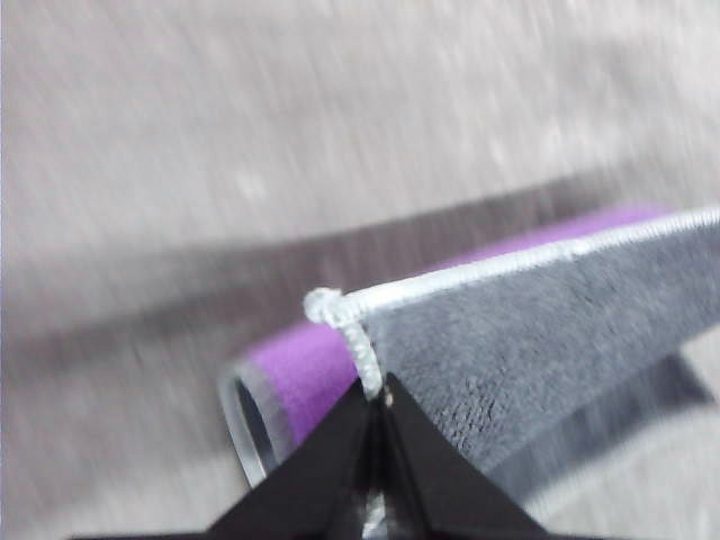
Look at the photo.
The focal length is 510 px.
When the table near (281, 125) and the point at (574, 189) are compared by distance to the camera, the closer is the table near (281, 125).
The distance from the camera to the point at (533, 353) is 19 cm.
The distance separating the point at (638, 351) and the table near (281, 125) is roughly 18 cm.
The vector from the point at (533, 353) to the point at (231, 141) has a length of 14 cm.
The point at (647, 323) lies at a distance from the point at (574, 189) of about 8 cm.
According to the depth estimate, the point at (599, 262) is 22 cm from the camera.
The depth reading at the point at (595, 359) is 22 cm.
